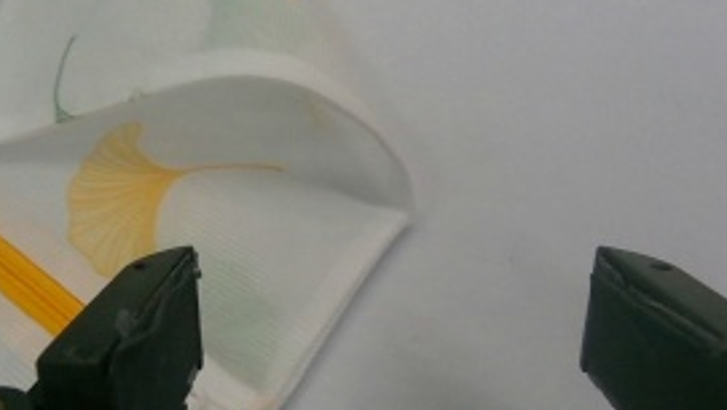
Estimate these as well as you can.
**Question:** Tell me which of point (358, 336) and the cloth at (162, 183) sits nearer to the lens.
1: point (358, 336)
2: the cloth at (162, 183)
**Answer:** 1

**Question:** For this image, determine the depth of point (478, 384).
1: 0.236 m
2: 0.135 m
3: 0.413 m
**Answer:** 2

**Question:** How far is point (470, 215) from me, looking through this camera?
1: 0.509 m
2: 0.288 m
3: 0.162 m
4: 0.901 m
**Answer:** 3

